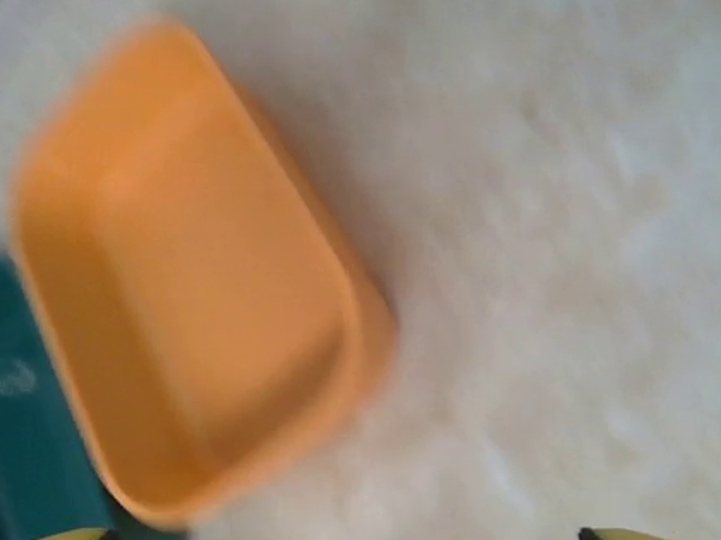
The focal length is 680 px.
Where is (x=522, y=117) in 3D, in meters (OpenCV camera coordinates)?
(0.077, -0.072, 0.328)

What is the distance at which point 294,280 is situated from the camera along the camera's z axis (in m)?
0.367

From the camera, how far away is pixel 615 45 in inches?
12.34

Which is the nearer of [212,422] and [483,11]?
[483,11]

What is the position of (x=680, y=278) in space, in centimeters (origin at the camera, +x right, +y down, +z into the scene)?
(13.3, 0.4, 28.2)

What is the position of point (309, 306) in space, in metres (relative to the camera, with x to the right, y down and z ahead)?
(-0.027, 0.020, 0.360)

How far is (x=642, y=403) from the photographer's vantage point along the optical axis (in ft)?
0.916

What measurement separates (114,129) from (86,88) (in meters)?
0.032

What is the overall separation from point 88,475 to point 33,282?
0.432 feet

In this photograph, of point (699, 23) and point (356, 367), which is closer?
point (356, 367)

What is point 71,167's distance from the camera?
409 millimetres

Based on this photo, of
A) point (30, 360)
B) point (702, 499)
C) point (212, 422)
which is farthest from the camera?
point (30, 360)

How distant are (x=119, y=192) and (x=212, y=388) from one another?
0.484 feet

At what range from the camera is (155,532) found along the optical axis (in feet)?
1.244

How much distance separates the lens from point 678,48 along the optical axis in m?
0.300

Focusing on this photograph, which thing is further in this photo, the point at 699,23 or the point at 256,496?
the point at 256,496

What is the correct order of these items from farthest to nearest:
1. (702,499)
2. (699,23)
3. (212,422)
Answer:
(212,422) → (699,23) → (702,499)

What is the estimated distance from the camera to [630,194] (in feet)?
0.977

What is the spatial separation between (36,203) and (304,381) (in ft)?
0.645

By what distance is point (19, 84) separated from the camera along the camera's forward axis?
52.3 centimetres

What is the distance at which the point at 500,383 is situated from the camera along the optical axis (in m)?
0.308

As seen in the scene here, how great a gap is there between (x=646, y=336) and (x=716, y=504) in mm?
71
